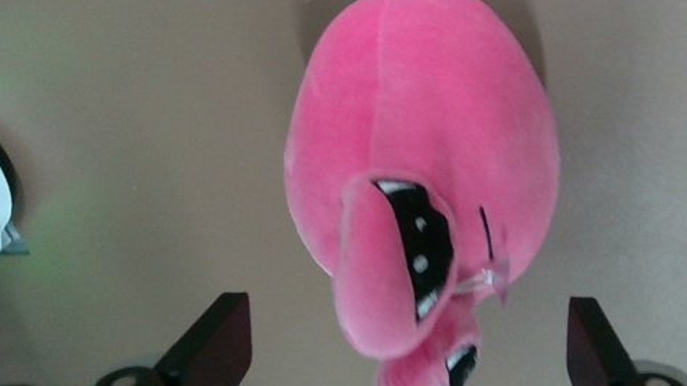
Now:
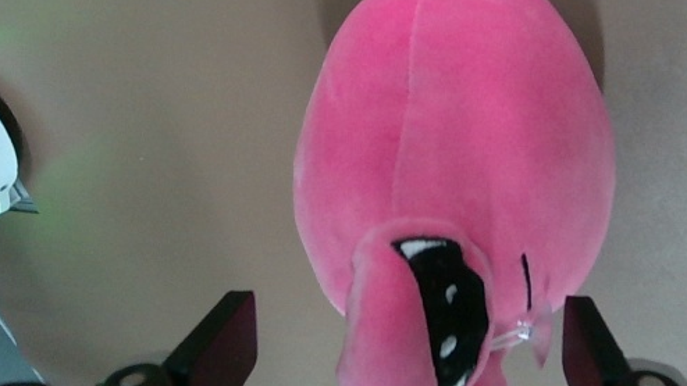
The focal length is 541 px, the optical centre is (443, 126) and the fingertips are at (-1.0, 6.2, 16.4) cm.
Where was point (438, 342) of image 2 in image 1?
[411, 256]
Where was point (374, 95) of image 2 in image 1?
[351, 85]
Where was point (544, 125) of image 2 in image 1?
[491, 102]
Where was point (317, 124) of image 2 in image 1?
[304, 115]
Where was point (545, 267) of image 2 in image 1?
[501, 220]
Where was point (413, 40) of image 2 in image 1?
[380, 41]
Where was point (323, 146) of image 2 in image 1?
[310, 132]
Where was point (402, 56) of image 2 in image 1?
[372, 53]
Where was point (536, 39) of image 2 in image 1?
[481, 36]
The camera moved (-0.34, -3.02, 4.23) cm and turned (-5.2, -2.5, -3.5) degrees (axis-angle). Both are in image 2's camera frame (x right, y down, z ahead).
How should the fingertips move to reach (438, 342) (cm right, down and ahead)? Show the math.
Same point in image 1: (411, 256)
Lens distortion: small
Without the rotation = (411, 256) rotated by (5.2, 2.5, 3.5) degrees = (429, 203)
Shift in y = 203 - 342 = -139 px
Pixels from centre = 203 - 126 = 77 px
Depth = (focal length × move down - pixels from centre × move ahead) / shift = (541 × (-3.02) - 77 × 4.23) / (-139) = (-1633.82 - 325.71) / (-139) = -1959.53 / (-139) = 14.1 cm
Right of the camera = (x - centre x) × depth / focal length = (438 - 443) × 14.1 / 541 = -0.1 cm
Down from the camera = (y - centre y) × depth / focal length = (342 - 126) × 14.1 / 541 = 5.6 cm
From the fingertips = (right, down, depth) - fingertips = (-0.1, 5.6, 14.1) - (-1.0, 6.2, 16.4) = (0.9, -0.6, -2.3) cm
Is that point where the fingertips would close? yes
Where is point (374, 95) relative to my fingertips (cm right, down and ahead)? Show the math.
Same point in image 1: (351, 85)
Lens distortion: small
Without the rotation = (351, 85) rotated by (5.2, 2.5, 3.5) degrees = (378, 31)
Shift in y = 31 - 95 = -64 px
Pixels from centre = 31 - 126 = -95 px
Depth = (focal length × move down - pixels from centre × move ahead) / shift = (541 × (-3.02) - (-95) × 4.23) / (-64) = (-1633.82 - (-401.85)) / (-64) = -1231.97 / (-64) = 19.2 cm
Right of the camera = (x - centre x) × depth / focal length = (374 - 443) × 19.2 / 541 = -2.4 cm
Down from the camera = (y - centre y) × depth / focal length = (95 - 126) × 19.2 / 541 = -1.1 cm
From the fingertips = (right, down, depth) - fingertips = (-2.4, -1.1, 19.2) - (-1.0, 6.2, 16.4) = (-1.4, -7.3, 2.8) cm
Is that point where the fingertips would close? no
